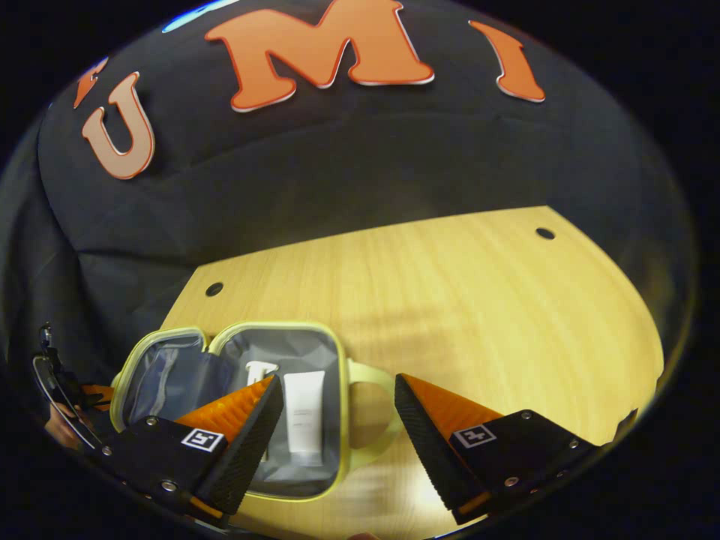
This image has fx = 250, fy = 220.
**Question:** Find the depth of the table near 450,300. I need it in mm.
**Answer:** 401 mm

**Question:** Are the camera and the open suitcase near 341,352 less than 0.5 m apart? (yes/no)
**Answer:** yes

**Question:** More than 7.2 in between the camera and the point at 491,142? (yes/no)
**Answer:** yes

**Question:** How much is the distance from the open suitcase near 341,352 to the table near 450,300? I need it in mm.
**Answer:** 224 mm

